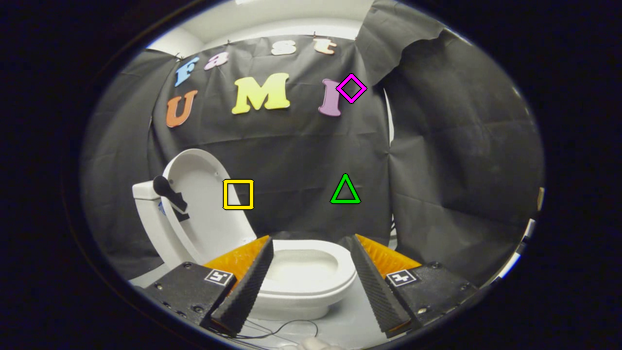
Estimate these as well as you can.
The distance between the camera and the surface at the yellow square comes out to 103.8 centimetres.
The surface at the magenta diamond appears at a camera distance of 92.7 centimetres.
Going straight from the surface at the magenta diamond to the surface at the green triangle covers 82.5 centimetres.
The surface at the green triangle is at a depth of 107.7 centimetres.
